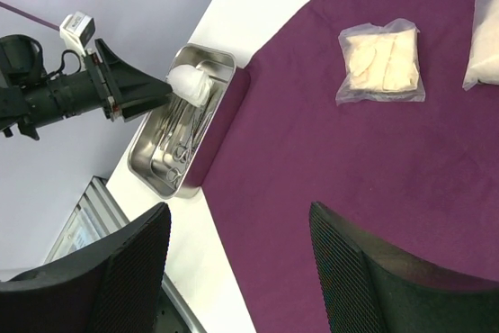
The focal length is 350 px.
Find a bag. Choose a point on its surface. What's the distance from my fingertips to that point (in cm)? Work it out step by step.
Where the fingertips would meet: pixel (239, 211), depth ≈ 14.9 cm
Bag: pixel (381, 55), depth ≈ 38.5 cm
Ahead = object depth − fingertip depth = 38.5 − 14.9 = 23.6 cm
Right of the fingertips ≈ 15.6 cm
Down from the fingertips ≈ -14.1 cm
Total distance = √(ahead² + right² + down²) = √(23.6² + 15.6² + (-14.1)²) = 31.6 cm
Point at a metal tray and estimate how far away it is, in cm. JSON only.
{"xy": [179, 139], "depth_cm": 60.2}
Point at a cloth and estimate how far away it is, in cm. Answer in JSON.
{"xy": [432, 175], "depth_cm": 34.9}
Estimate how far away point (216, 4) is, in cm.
64.1
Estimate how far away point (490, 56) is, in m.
0.321
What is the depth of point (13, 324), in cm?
5.2
